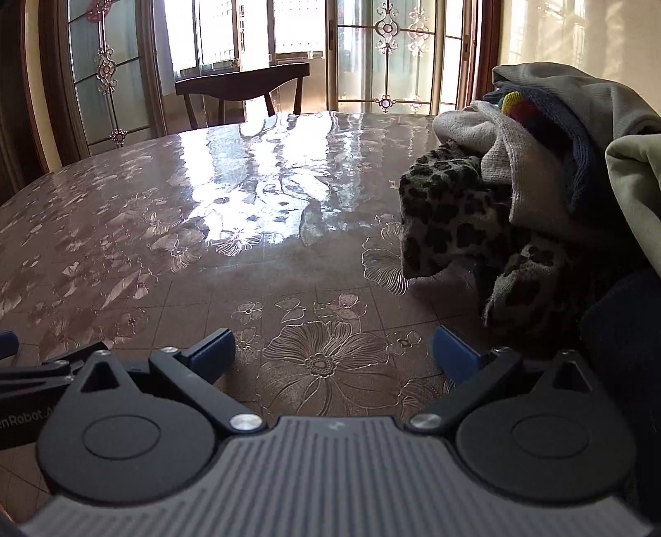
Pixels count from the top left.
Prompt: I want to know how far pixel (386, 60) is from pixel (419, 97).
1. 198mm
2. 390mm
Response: 2

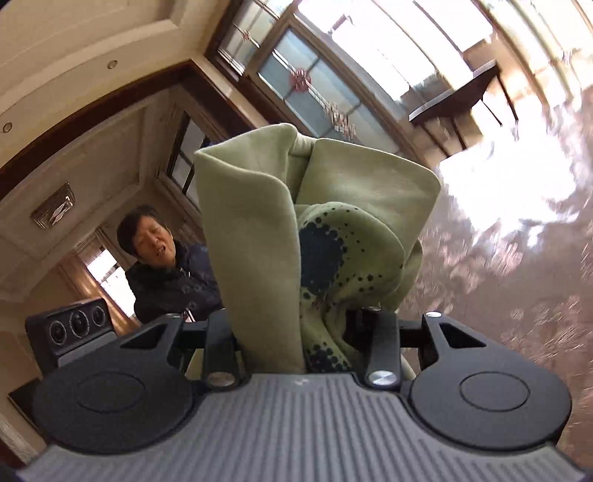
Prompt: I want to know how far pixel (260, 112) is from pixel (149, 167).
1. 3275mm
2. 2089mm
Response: 1

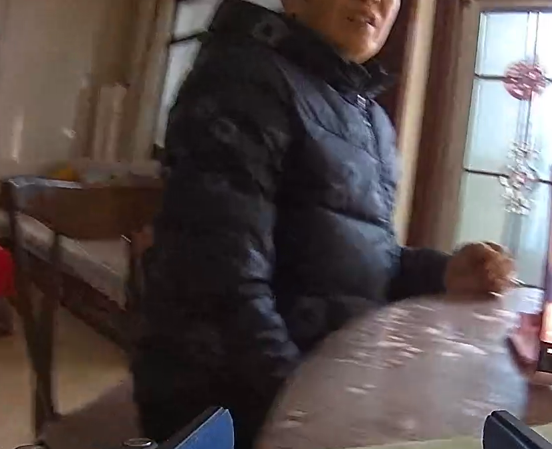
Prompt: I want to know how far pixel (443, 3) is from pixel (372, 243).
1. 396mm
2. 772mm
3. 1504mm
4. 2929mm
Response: 4

